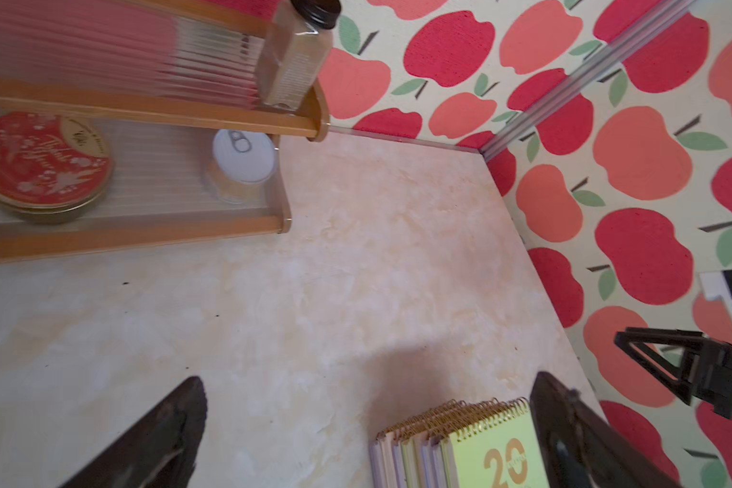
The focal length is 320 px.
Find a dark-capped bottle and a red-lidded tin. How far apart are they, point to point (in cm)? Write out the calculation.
Dark-capped bottle: at (299, 46), depth ~ 26.6 cm
Red-lidded tin: at (39, 164), depth ~ 28.7 cm
Offset across the image ~ 25.3 cm
Depth offset = 28.7 - 26.6 = 2.1 cm
Distance = sqrt(offset across the image**2 + depth offset**2) = sqrt(25.3**2 + 2.1**2) = 25.4 cm
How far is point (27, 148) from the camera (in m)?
0.29
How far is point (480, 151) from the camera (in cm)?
92.3
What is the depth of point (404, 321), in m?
0.48
